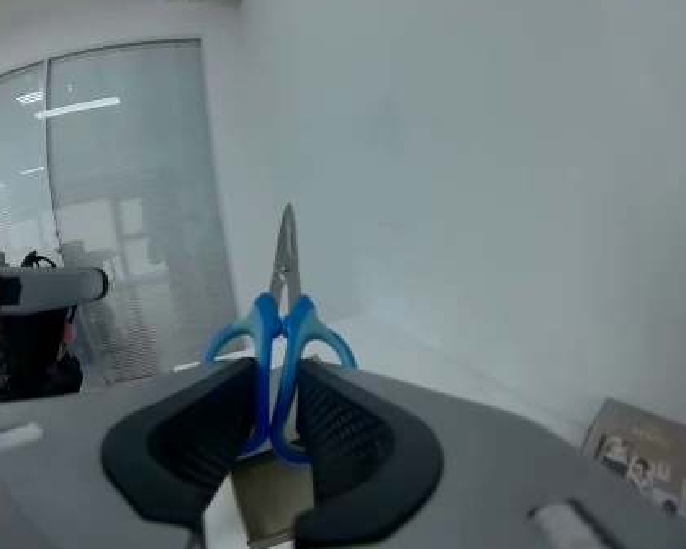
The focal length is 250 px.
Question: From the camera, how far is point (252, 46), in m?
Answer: about 0.969 metres

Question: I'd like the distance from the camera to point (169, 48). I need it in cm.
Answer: about 90.9 centimetres

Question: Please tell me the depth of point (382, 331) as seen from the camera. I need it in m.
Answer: about 0.707 metres

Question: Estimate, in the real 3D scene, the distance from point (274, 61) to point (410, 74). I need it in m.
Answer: about 0.807 metres

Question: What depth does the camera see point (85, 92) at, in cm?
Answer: about 70.6 centimetres

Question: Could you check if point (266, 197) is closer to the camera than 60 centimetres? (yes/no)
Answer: no

